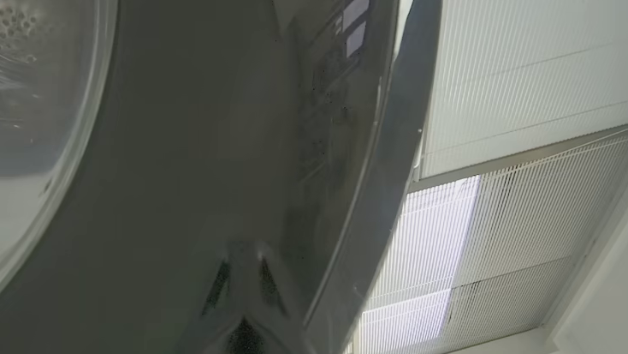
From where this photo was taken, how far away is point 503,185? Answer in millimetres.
About 2030 mm from the camera.
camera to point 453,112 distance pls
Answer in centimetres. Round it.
Approximately 169 cm.
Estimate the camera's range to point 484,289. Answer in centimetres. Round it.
It's roughly 251 cm from the lens.
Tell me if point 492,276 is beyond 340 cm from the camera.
no
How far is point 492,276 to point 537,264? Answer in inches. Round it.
~10 in
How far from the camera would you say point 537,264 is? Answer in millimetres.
Roughly 2495 mm from the viewpoint.
